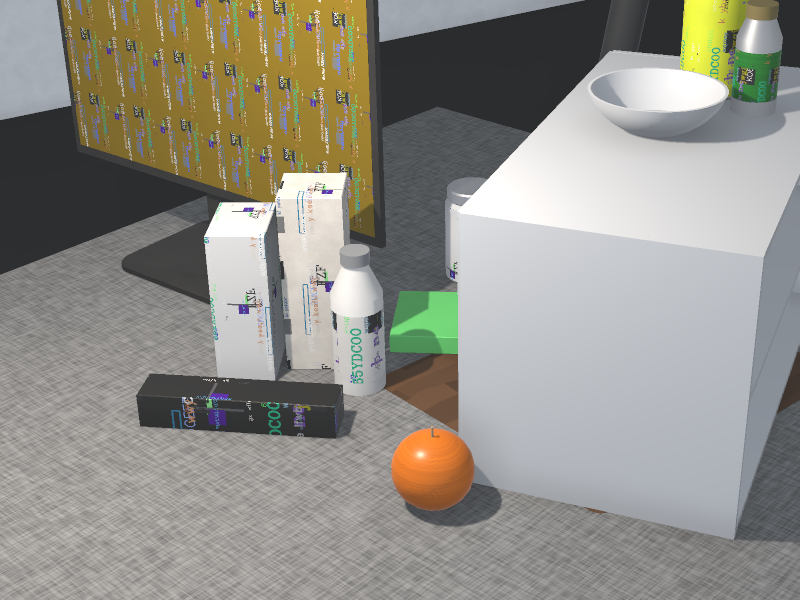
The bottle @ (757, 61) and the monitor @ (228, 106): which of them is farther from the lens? monitor
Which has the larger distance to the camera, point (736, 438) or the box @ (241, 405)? box @ (241, 405)
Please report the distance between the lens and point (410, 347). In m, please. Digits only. 1.50
